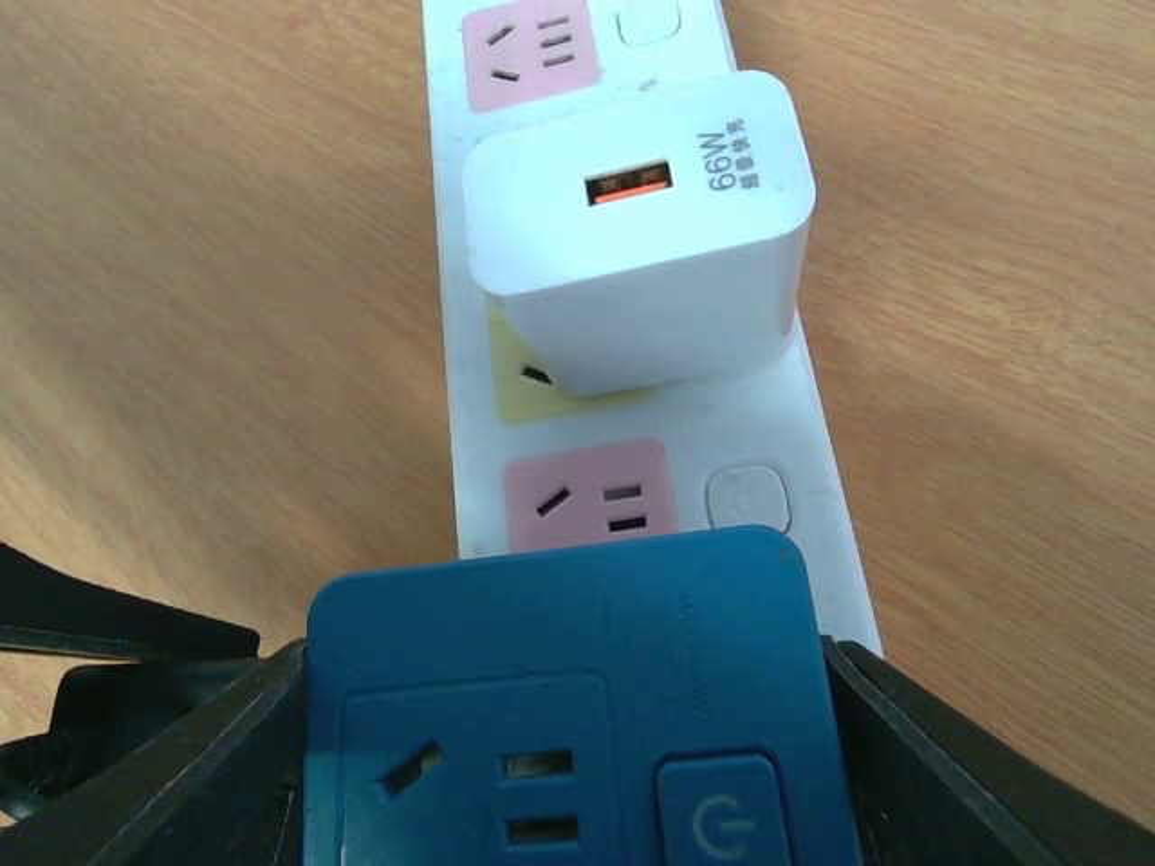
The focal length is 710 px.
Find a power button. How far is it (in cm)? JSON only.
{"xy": [719, 803], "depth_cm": 7.0}
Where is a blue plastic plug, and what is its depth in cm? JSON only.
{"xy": [603, 702], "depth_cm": 7.5}
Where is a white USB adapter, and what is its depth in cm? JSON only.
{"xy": [639, 224], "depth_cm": 9.9}
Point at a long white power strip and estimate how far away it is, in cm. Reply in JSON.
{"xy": [728, 450], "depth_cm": 13.8}
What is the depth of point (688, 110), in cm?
10.1
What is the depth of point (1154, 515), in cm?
14.8
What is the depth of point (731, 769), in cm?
7.1
